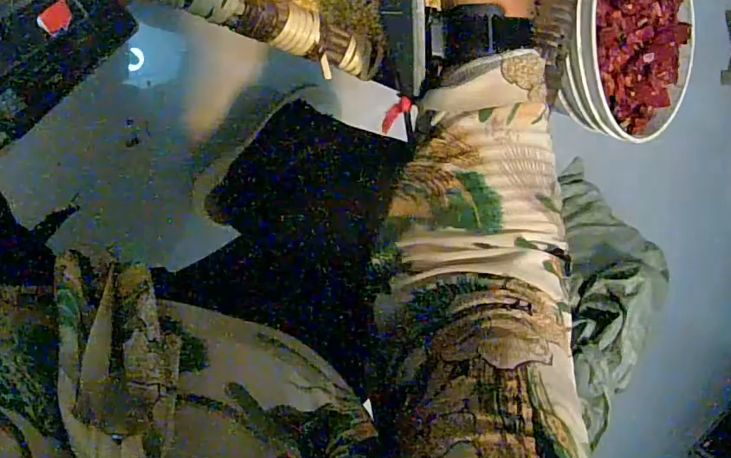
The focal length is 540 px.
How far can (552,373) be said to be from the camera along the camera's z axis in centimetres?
26.3

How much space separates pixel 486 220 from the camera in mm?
318

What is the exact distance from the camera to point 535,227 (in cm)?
31.3

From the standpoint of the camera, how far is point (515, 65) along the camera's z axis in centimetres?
30.8
